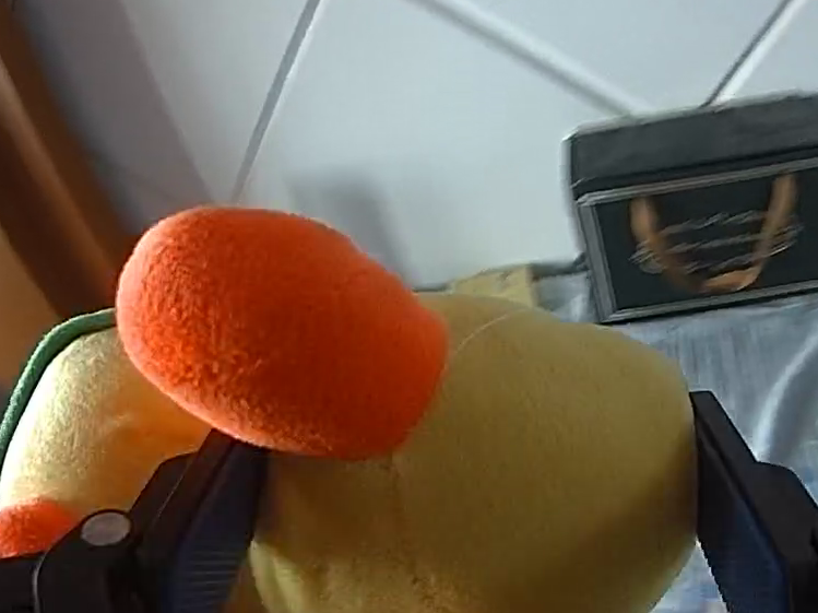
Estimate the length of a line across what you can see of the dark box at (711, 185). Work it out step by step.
Real size ≈ 19.8 cm
Edge pixels: (700, 110), (730, 304)
Apparent size = √((730 − 700)² + (304 − 110)²) = 196 px
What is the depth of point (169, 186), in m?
0.83
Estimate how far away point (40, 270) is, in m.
0.79
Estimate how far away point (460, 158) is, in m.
0.75
